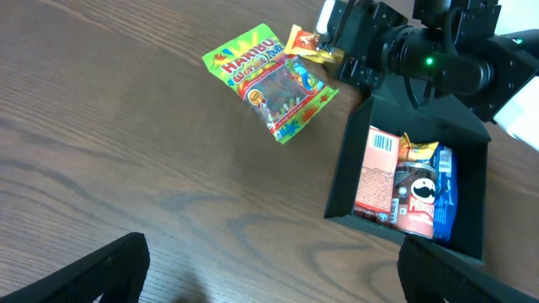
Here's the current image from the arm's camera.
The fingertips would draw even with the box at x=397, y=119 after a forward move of thirty-four centimetres.
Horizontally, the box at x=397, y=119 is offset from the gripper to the right.
